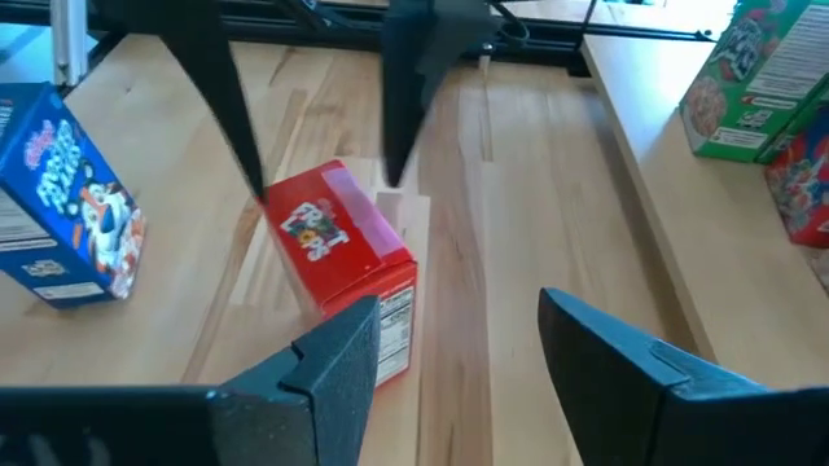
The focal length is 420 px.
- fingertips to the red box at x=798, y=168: 31.0 cm
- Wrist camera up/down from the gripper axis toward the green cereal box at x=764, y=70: up
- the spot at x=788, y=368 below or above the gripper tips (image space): below
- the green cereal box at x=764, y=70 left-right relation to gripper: right
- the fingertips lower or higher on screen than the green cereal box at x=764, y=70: lower
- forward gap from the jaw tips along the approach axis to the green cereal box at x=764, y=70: 19.8 cm
